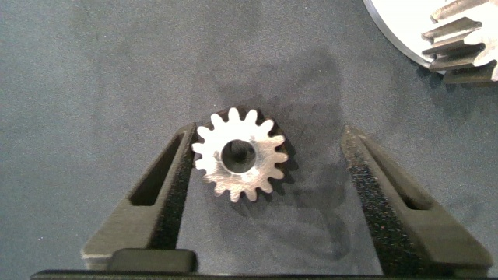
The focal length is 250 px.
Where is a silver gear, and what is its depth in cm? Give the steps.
Pixel: (237, 129)
Edge pixels: (217, 114), (262, 190)
Apparent size = √((262 - 217)² + (190 - 114)²) = 88 px
Physical size ≈ 3.8 cm
Depth = focal length × physical size / apparent size = 250 × 3.8 / 88 = 10.8 cm
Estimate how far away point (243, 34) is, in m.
0.12
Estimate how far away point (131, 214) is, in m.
0.07
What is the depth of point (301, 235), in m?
0.14
